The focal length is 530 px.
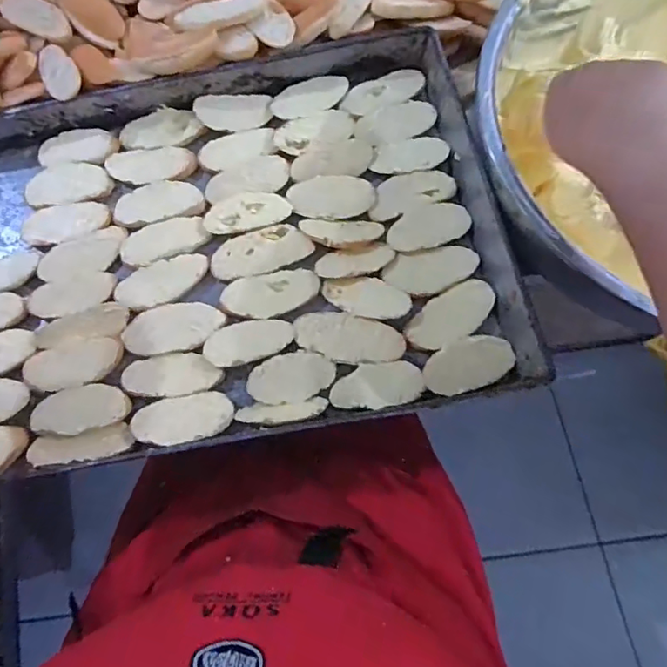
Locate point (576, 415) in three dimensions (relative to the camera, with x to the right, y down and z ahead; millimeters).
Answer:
(463, 143, 1139)

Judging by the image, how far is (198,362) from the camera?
0.495m

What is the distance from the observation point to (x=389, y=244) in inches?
20.47

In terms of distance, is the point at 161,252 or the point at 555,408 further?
the point at 555,408

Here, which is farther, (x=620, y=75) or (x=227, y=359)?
(x=227, y=359)

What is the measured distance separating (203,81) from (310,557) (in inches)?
17.67

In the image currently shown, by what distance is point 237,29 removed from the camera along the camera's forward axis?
497 millimetres

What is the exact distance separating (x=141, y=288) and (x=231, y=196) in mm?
130

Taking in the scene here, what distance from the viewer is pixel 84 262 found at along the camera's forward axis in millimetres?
505

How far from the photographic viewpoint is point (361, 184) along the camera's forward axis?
53.4cm

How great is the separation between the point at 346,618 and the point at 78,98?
50.7 cm

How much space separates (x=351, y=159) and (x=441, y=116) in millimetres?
103

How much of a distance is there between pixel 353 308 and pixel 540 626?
35.22 inches

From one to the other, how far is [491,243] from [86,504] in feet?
2.544

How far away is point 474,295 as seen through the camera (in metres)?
0.518

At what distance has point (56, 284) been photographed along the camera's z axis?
49.2 cm

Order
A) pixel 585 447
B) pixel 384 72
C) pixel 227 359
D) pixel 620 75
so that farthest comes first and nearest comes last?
1. pixel 585 447
2. pixel 384 72
3. pixel 227 359
4. pixel 620 75

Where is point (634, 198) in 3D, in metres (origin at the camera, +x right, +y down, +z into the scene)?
(0.188, -0.089, 0.351)

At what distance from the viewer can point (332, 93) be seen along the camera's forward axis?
1.780ft

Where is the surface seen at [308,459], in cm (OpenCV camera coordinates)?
(-2.7, 11.3, 53.2)

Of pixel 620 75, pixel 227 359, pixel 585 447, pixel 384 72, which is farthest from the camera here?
pixel 585 447

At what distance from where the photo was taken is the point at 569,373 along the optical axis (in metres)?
1.144
